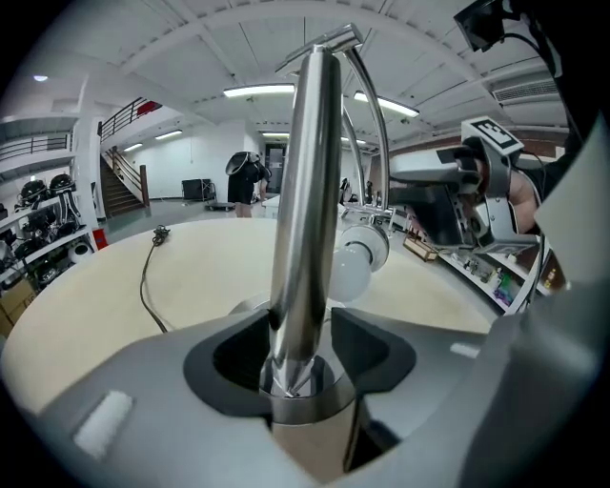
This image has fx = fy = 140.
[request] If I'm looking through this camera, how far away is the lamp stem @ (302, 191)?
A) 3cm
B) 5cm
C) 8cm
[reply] C)
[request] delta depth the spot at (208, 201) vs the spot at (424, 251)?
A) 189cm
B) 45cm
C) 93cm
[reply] A)
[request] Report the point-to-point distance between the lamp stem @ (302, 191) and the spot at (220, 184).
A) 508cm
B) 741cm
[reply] A)
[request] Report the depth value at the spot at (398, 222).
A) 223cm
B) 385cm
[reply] B)
